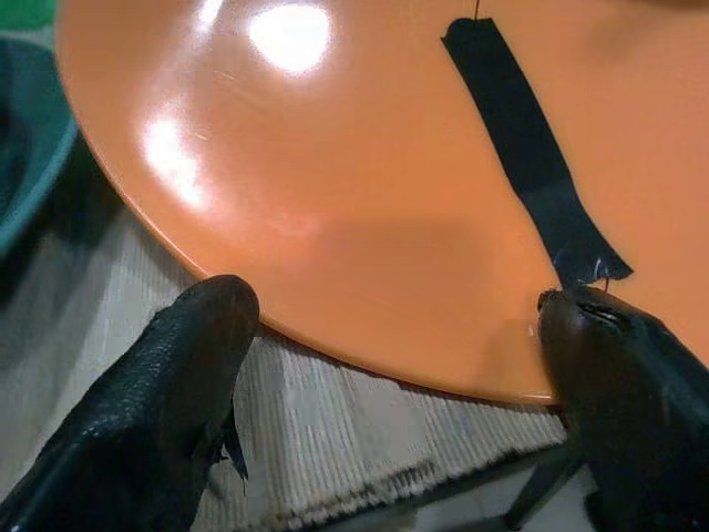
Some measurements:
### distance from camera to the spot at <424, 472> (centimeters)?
Roughly 9.6 cm

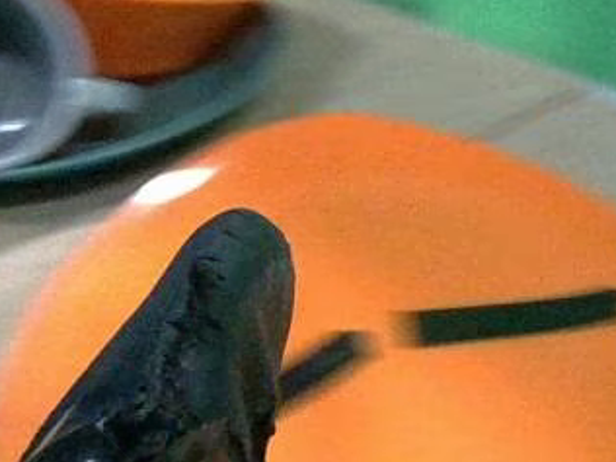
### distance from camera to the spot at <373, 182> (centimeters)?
Roughly 33.7 cm

